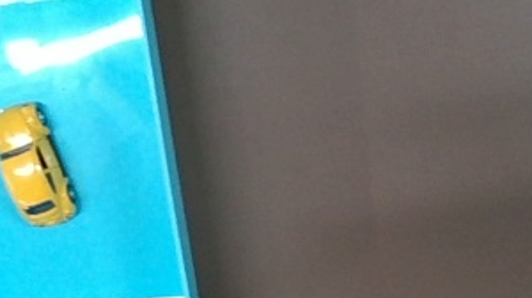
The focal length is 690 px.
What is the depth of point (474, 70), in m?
0.57
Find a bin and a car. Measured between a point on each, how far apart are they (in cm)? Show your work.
Bin: at (172, 172), depth ≈ 55.5 cm
Car: at (31, 164), depth ≈ 56.0 cm
Offset in the image plane ≈ 11.7 cm
Depth offset = 56.0 - 55.5 = 0.5 cm
Straight-line distance = √(offset in the image plane² + depth offset²) = √(11.7² + 0.5²) = 11.7 cm
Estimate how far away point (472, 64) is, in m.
0.57
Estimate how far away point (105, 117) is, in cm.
59.5
